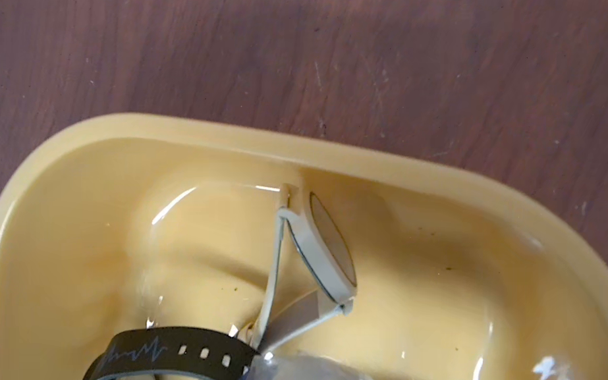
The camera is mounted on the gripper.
Less than 38 cm from the camera: is that where the spot at pixel (385,210) is?
Answer:
yes
I need to know: is the spot at pixel (64,199) over 20 cm from the camera?
Answer:
no
what depth is the spot at pixel (416,314) at
Answer:
I'd say 15.7 cm.
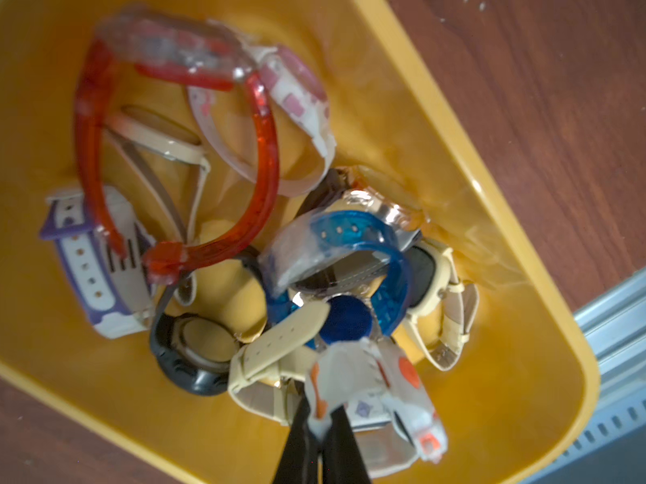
Less than 5.8 cm from the camera: is that where the spot at pixel (33,236) is?
Answer:
no
I need to know: is the spot at pixel (176,196) over 30 cm from the camera?
Answer:
no
what depth is the spot at pixel (632,236) at
Answer:
I'd say 16.0 cm.
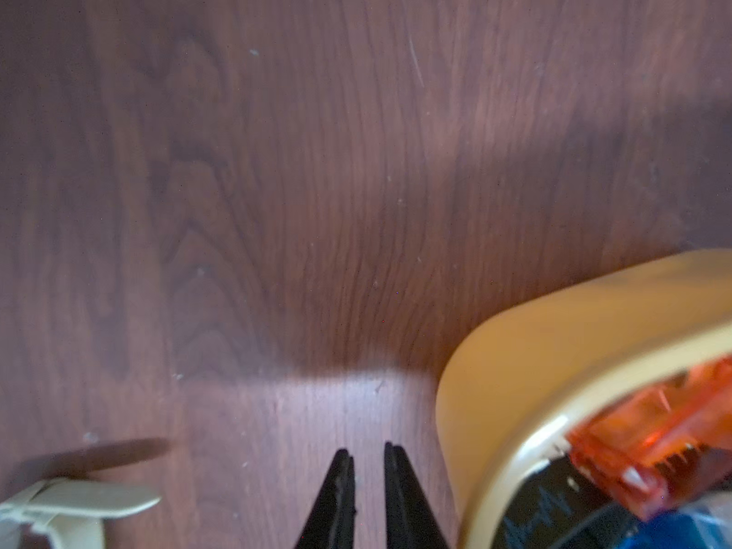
Less than 20 cm from the camera: is that where the spot at pixel (43,198) is?
Answer:
yes
I need to know: is the spot at pixel (143,256) over 8.1 cm from the camera?
Answer:
yes
what depth is the spot at pixel (208,117) at
Answer:
I'd say 10.4 cm.
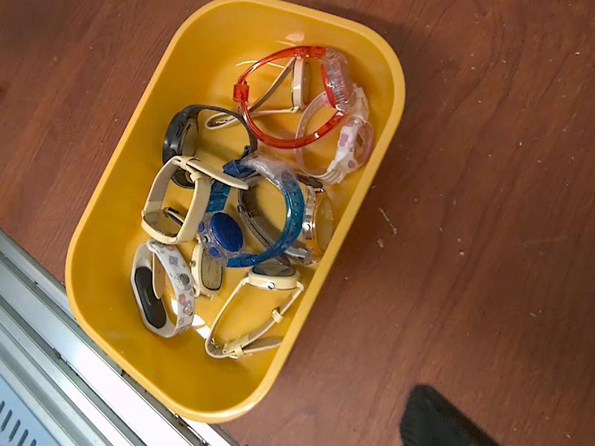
Less than 50 cm from the camera: is that where the spot at pixel (162,75) is?
Answer:
yes
I need to know: is the spot at pixel (107,331) over 60 cm from the camera?
Answer:
no
what depth is the spot at pixel (204,158) at
Answer:
I'd say 33.2 cm.
